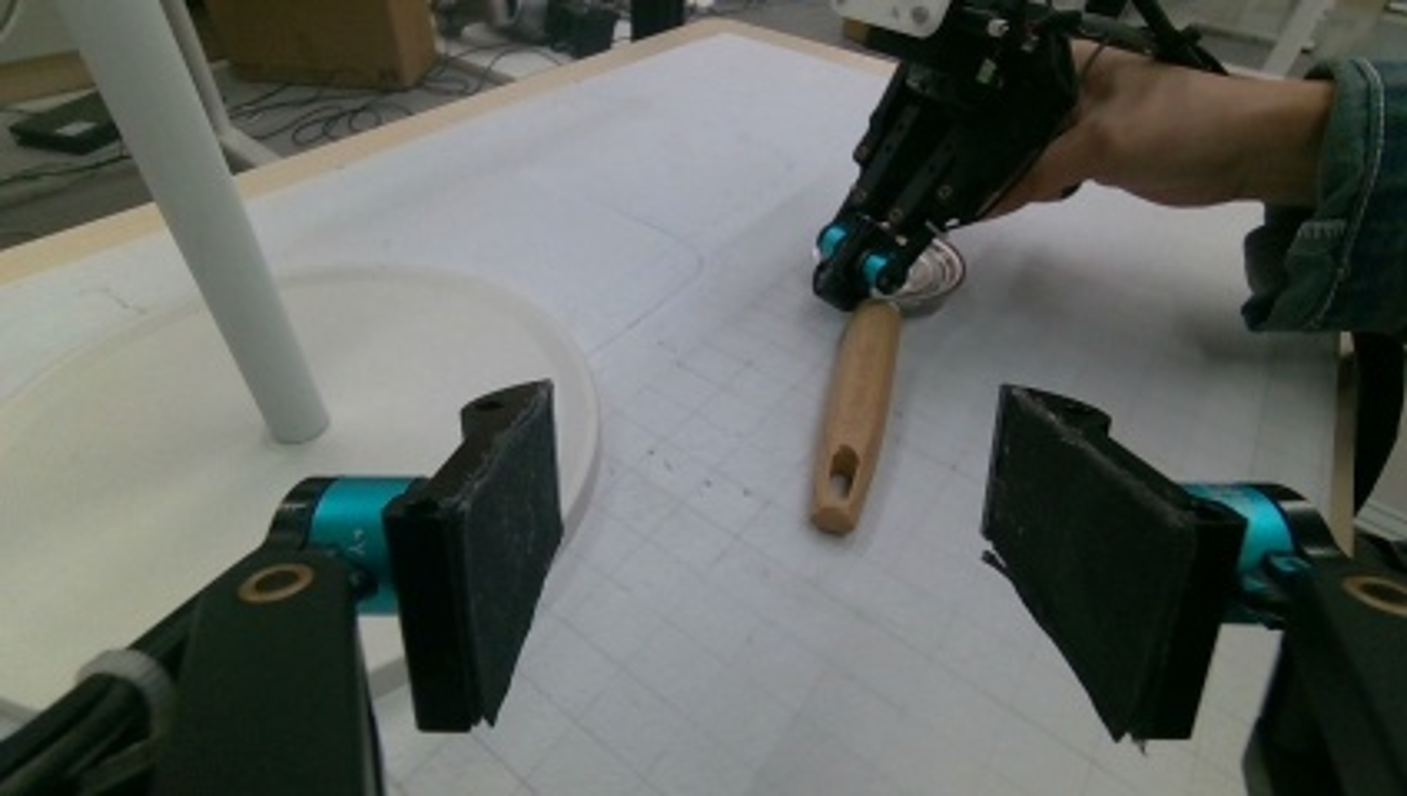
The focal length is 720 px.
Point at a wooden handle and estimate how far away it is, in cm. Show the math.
Location: (861, 379)
Opposite edges: (829, 411), (884, 421)
Size in pixels = sqrt((884 - 829)**2 + (421 - 411)**2) = 56 px
True size ~ 2.1 cm
Depth = focal length * true size / size in pixels = 720 * 2.1 / 56 = 27.0 cm
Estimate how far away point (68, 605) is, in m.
0.195
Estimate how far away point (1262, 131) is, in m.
0.282
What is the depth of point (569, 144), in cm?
46.3
